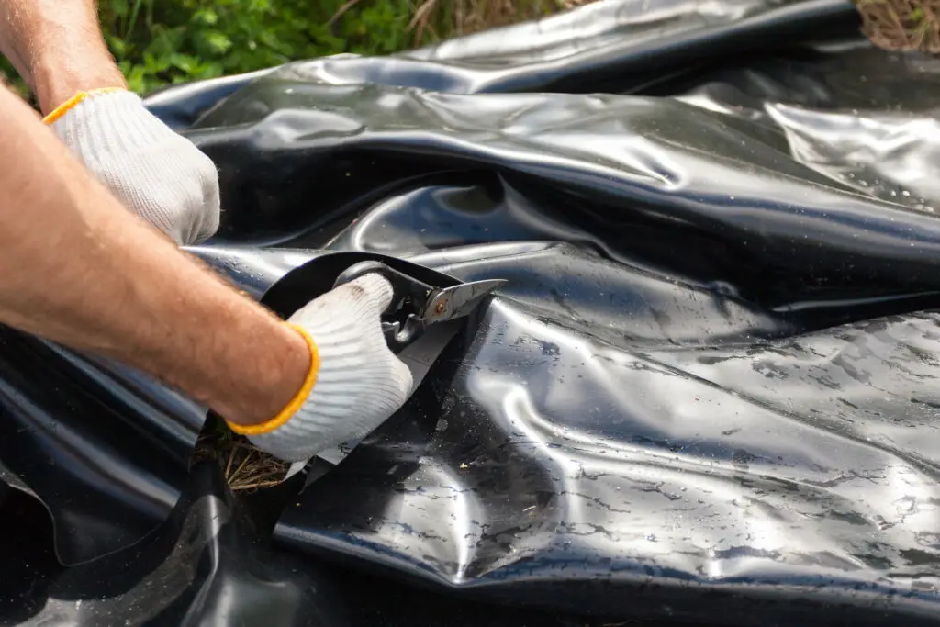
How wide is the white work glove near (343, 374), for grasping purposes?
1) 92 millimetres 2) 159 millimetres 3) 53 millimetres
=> 1)
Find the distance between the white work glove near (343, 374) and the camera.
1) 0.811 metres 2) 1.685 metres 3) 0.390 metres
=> 1)
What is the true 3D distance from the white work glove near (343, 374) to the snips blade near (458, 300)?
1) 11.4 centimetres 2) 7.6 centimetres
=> 1)
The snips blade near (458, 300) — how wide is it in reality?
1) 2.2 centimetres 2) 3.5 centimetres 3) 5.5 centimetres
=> 1)
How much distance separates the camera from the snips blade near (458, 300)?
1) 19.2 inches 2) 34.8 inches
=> 2)
